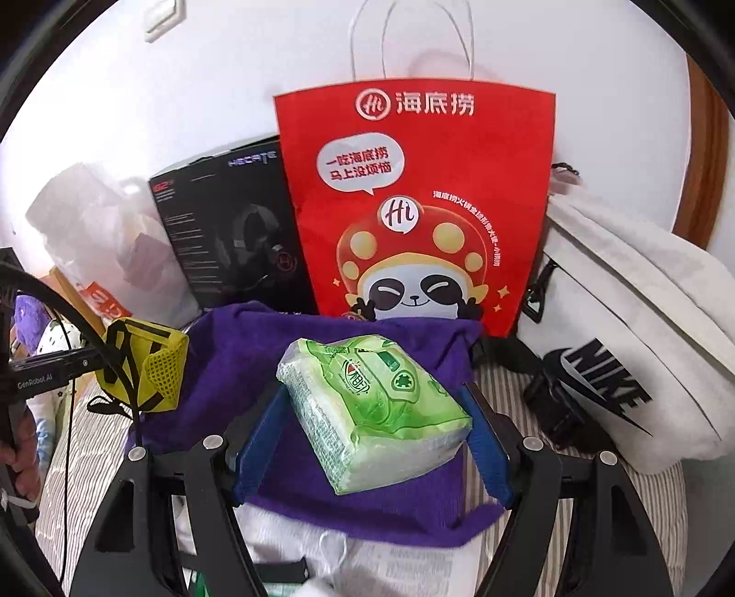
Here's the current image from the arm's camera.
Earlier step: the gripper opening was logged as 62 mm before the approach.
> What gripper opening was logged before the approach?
62 mm
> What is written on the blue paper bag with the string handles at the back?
The paper bag with string handles is red, not blue, and it has white Chinese writing and a "Hi" logo.
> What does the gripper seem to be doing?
Picking up or moving a pack of tissues
> Please determine how far apart the spot at pixel (x=278, y=276) and the red panda paper bag at (x=414, y=207) are. Give it in millimeters.
177 millimetres
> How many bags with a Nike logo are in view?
There is one bag with a Nike logo.
